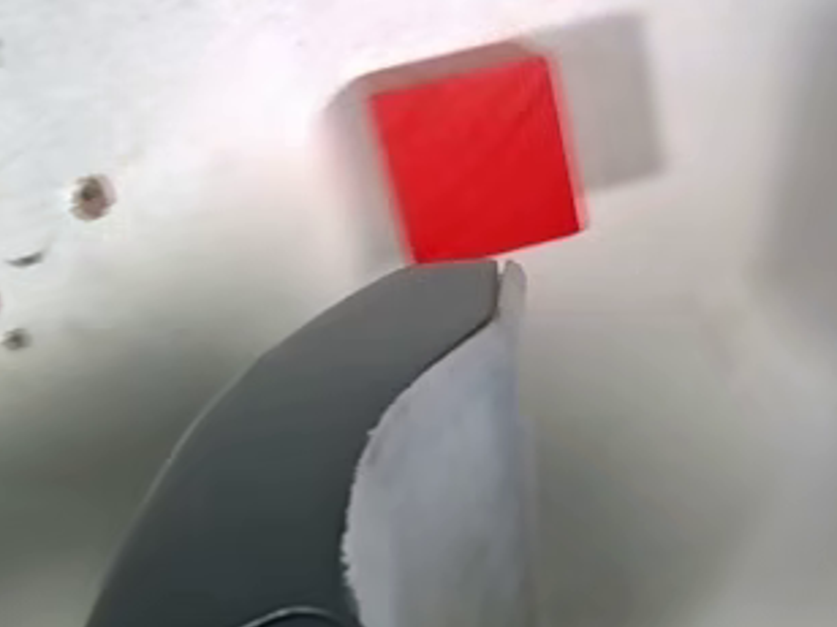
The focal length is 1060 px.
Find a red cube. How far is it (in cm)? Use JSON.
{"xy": [474, 156], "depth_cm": 22.9}
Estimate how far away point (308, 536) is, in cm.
8.1
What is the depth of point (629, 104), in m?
0.27
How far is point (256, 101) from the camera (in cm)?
25.0
